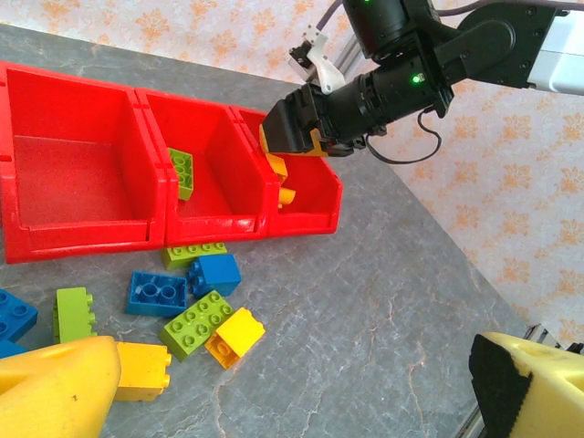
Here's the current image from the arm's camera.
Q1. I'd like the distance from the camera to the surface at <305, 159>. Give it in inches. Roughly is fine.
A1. 21 in.

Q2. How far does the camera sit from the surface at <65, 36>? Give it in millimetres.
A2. 534 mm.

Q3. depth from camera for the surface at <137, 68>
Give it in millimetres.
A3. 558 mm.

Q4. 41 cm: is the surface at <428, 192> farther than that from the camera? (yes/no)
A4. Yes.

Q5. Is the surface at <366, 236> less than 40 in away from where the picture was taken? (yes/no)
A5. Yes.

